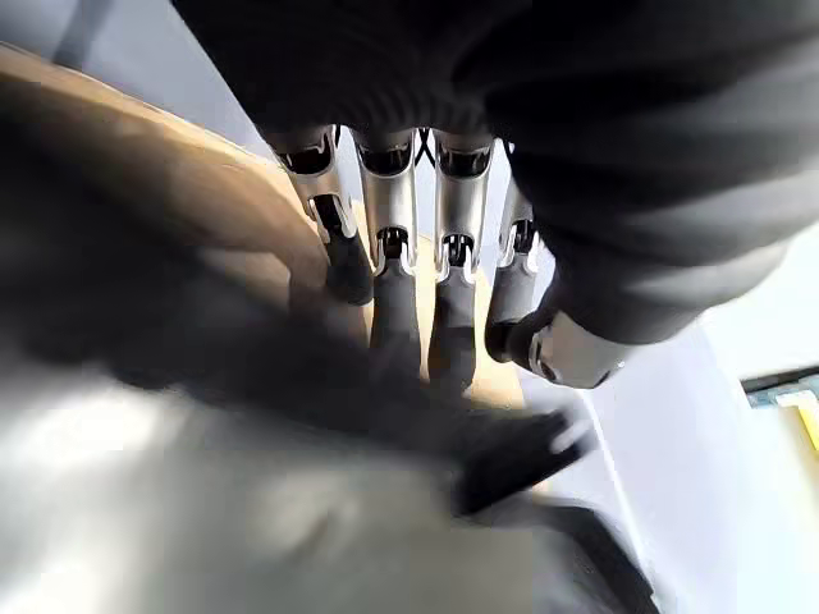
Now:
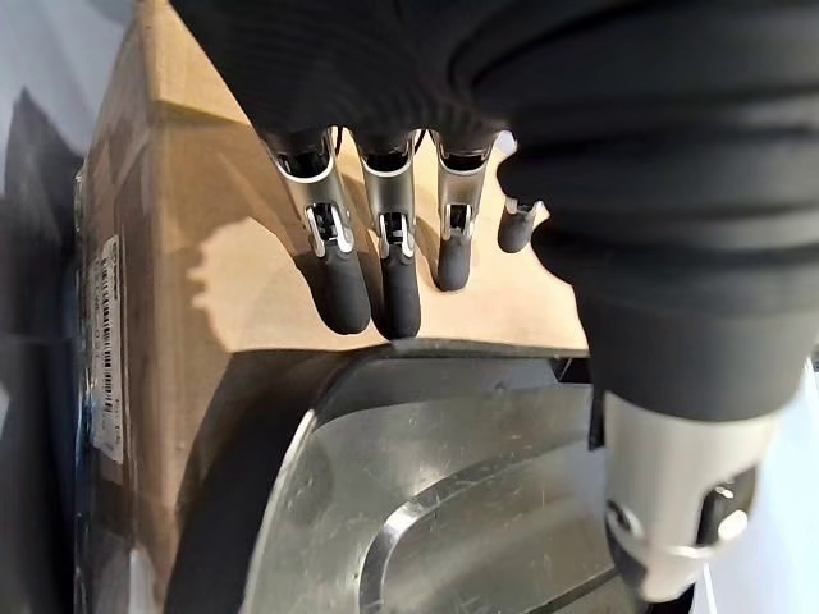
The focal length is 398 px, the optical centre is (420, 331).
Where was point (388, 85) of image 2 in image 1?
on the gripper
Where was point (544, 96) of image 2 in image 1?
on the gripper
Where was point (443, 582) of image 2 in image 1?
out of view
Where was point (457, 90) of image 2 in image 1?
on the gripper
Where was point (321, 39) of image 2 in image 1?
on the gripper
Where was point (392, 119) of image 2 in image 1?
on the gripper
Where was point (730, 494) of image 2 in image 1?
moved
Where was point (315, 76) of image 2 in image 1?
on the gripper
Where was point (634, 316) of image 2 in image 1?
on the gripper
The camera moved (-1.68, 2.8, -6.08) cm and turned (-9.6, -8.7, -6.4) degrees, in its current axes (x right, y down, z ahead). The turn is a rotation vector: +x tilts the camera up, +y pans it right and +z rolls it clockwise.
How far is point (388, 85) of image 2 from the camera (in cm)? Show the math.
Match in image 1: it moves with the camera, so can't triangulate
Estimated depth ≈ 6.8 cm
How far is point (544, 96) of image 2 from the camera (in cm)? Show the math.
Match in image 1: it moves with the camera, so can't triangulate
Estimated depth ≈ 5.0 cm
